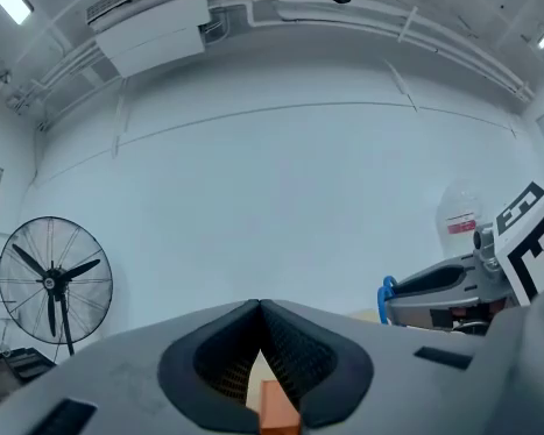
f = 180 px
depth at the point at (100, 175): 990 mm
depth to the point at (256, 187): 973 mm
depth to the point at (295, 285): 866 mm
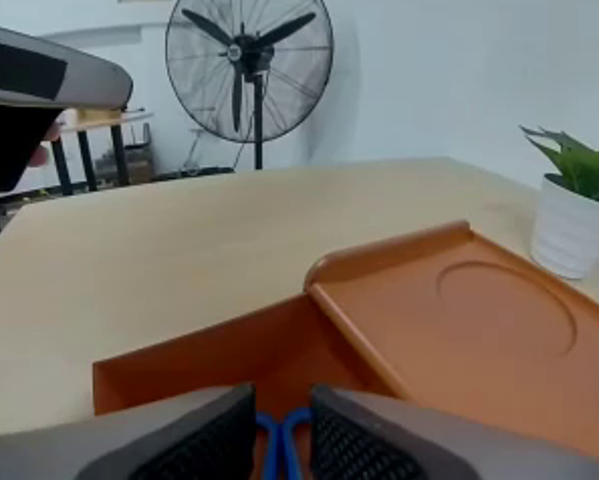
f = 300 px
depth at the point at (345, 37): 1006 mm
depth to the point at (196, 279): 262 mm
depth to the point at (448, 75): 699 mm
